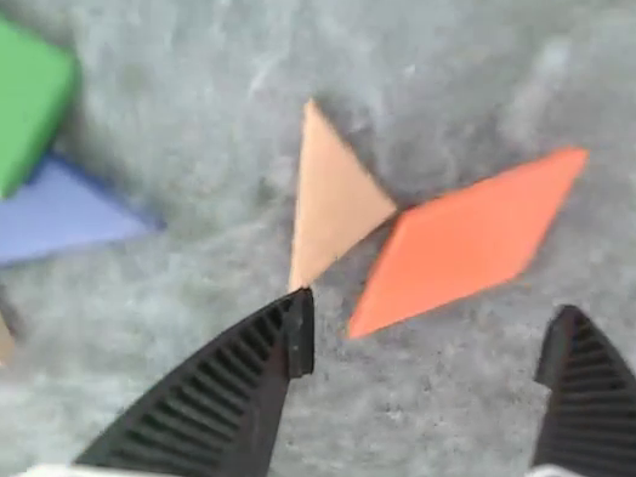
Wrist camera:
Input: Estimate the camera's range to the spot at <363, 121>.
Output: 13.9 cm
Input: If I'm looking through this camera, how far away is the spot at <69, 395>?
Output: 15.9 cm
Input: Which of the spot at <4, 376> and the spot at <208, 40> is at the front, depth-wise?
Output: the spot at <208, 40>
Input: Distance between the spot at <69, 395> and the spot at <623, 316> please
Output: 15.6 cm
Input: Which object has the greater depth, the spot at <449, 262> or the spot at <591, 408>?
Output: the spot at <449, 262>
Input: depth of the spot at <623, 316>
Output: 15.4 cm
